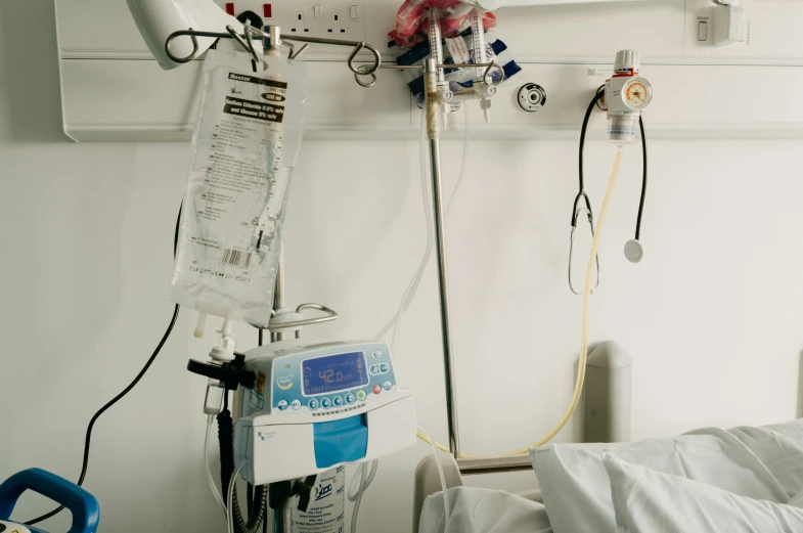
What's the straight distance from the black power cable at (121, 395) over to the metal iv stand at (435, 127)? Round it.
Approximately 2ft.
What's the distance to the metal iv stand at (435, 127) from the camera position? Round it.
Roughly 4ft from the viewpoint.
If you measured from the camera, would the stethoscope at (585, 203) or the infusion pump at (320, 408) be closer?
Going with the infusion pump.
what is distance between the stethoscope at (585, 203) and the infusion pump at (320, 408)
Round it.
About 2ft.
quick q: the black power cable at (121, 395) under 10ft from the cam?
Yes
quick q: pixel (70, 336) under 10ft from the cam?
Yes
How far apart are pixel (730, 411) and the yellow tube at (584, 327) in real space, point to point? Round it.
Just about 1ft.
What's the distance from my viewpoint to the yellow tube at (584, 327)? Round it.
Roughly 5ft from the viewpoint.
